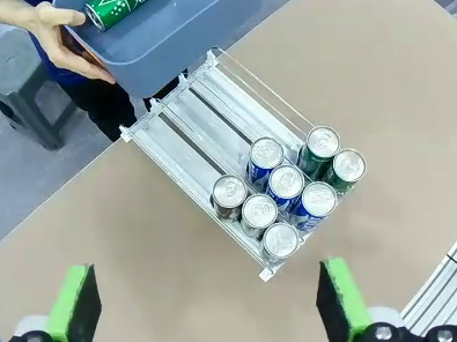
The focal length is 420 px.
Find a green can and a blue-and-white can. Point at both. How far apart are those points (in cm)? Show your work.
Green can: pixel (347, 170), depth ≈ 59.2 cm
Blue-and-white can: pixel (285, 179), depth ≈ 59.2 cm
Difference across the image ≈ 9.6 cm
Depth difference = 59.2 - 59.2 = 0.0 cm
Straight-line distance = √(difference across the image² + depth difference²) = √(9.6² + 0.0²) = 9.6 cm
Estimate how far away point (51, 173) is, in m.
1.718
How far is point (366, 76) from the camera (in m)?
0.808
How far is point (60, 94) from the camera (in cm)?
180.8
